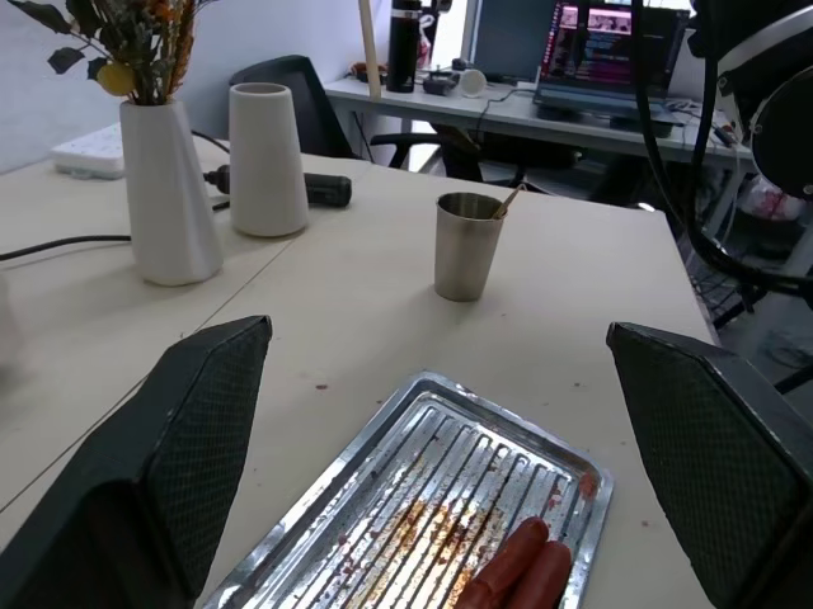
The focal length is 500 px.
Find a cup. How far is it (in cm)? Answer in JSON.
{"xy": [466, 237], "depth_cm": 40.8}
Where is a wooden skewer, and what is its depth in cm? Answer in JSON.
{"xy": [501, 212], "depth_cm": 41.5}
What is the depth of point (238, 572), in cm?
23.0
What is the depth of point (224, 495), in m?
0.075
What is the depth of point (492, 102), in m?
1.325
